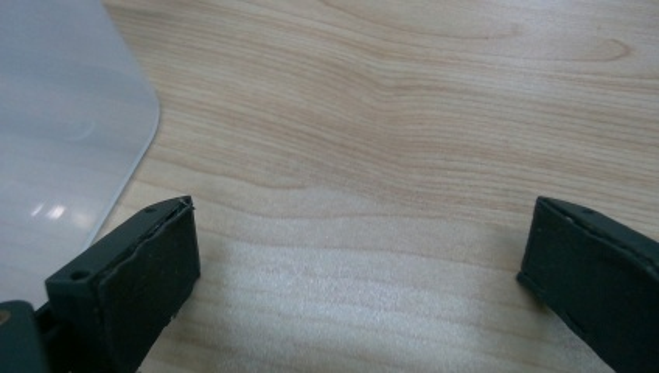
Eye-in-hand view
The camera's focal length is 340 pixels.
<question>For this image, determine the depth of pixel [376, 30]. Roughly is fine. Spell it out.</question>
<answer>one hundred forty-four millimetres</answer>
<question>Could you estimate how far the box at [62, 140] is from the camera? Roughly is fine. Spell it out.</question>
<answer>one hundred seventeen millimetres</answer>
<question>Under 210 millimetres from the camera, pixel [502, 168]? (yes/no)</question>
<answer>yes</answer>
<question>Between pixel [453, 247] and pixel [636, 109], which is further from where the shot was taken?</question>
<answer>pixel [636, 109]</answer>
